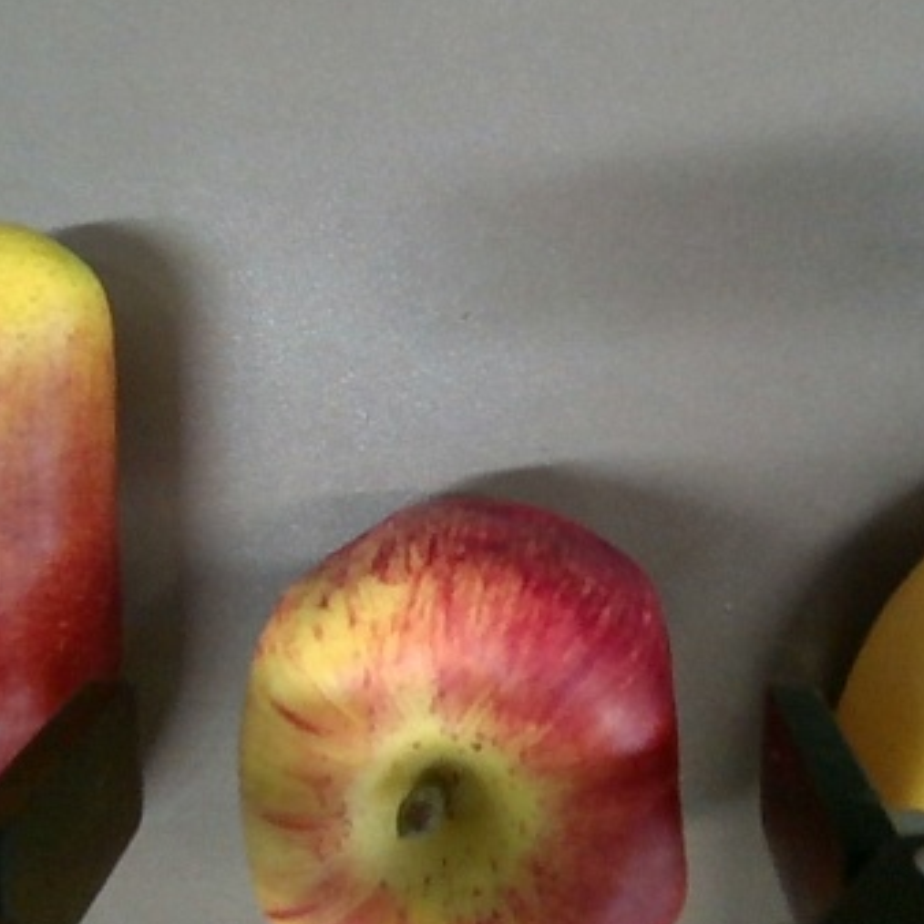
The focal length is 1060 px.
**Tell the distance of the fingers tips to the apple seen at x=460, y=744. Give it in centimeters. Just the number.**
2.7

